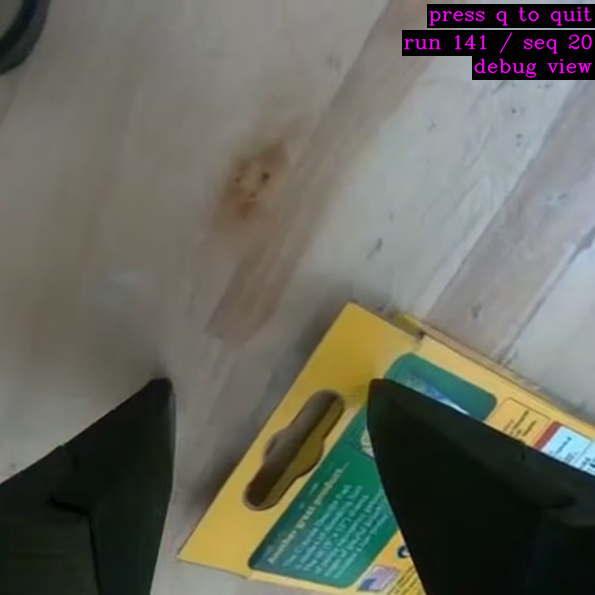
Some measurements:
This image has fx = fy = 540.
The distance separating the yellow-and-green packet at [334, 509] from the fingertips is 33 mm.
